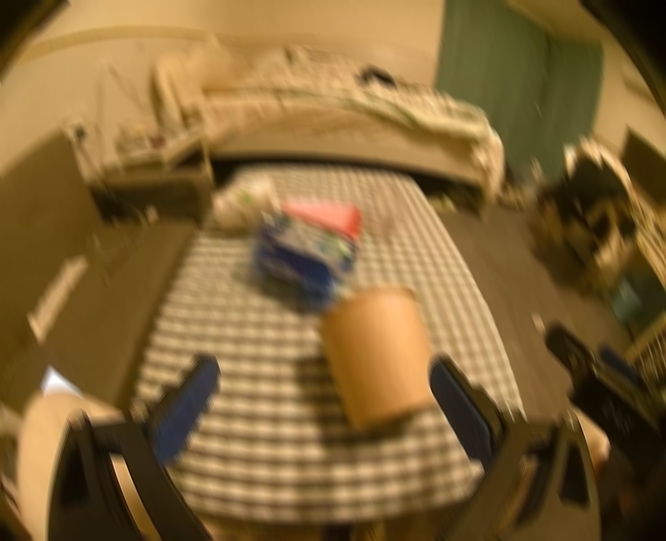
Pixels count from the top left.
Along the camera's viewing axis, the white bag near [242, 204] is 0.309 metres out.
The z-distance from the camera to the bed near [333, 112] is 1.121 metres.
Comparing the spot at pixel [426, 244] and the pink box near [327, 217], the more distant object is the spot at pixel [426, 244].
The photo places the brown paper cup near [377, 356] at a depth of 0.158 metres.
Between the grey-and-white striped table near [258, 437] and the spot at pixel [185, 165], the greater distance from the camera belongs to the spot at pixel [185, 165].
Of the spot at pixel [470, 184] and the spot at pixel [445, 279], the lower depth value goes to the spot at pixel [445, 279].
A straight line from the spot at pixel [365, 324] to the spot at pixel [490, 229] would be 1.713 metres long.
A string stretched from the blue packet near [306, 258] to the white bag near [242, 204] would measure 0.139 metres.
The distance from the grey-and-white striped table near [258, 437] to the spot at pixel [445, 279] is 0.287 metres.
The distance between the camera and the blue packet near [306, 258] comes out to 0.240 metres.
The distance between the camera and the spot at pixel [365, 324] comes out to 0.168 metres.
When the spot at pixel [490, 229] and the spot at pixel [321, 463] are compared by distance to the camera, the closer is the spot at pixel [321, 463].
